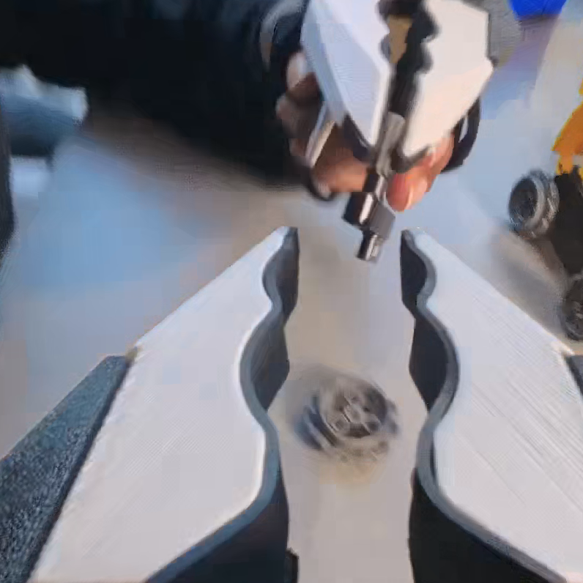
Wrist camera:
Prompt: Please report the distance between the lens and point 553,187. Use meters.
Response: 0.327 m.

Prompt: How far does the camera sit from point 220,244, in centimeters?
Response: 32.4 cm.

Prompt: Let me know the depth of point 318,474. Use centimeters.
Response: 24.2 cm.

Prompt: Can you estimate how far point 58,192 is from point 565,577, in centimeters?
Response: 33.0 cm.

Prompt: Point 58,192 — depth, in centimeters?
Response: 33.9 cm.

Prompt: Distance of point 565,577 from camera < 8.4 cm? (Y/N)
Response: Y.

